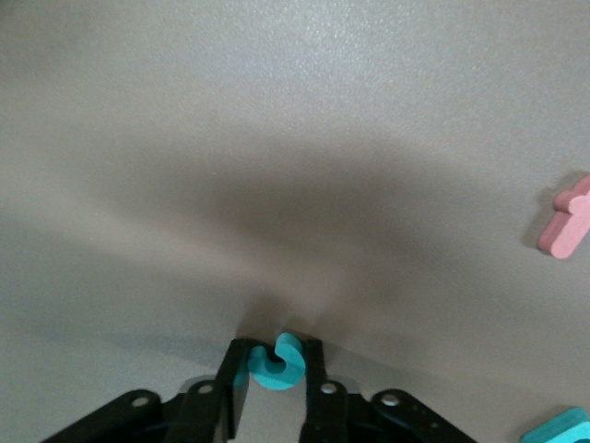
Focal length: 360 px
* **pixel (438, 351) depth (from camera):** 6.0 in.
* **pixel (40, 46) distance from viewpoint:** 4.8 in.
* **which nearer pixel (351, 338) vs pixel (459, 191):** Pixel (459, 191).
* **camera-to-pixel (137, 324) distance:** 6.1 in.
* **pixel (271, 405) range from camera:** 6.5 in.
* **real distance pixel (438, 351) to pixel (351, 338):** 1.5 in.
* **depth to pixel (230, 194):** 5.3 in.
